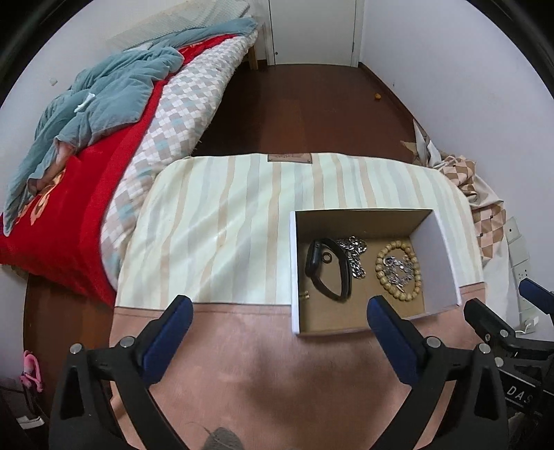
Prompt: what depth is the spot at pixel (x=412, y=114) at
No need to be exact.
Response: About 102 centimeters from the camera.

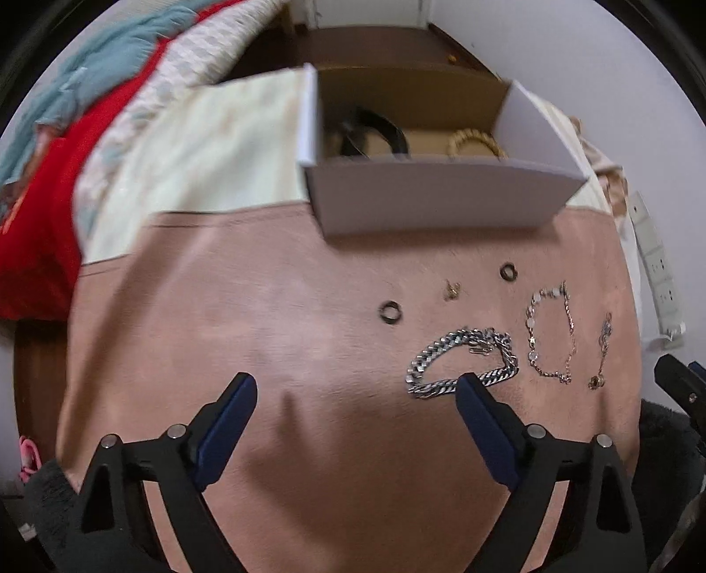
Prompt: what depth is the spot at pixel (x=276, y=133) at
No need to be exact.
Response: About 20 centimeters from the camera.

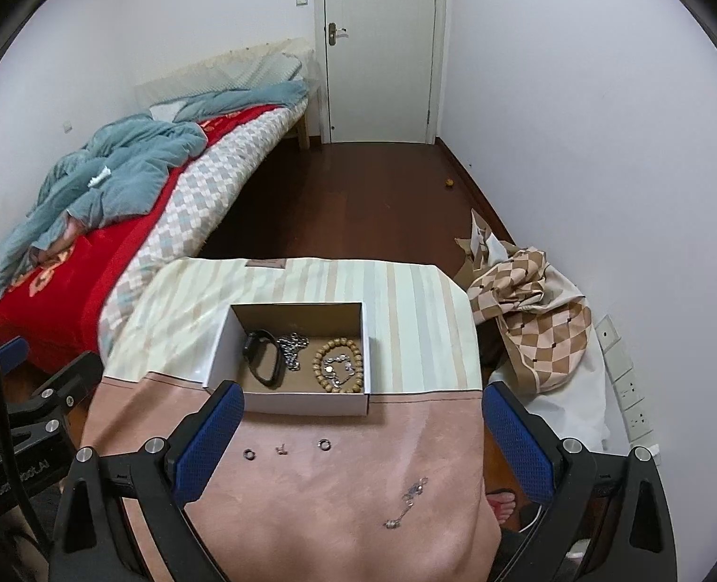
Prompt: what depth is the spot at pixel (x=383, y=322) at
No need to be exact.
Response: About 42 centimeters from the camera.

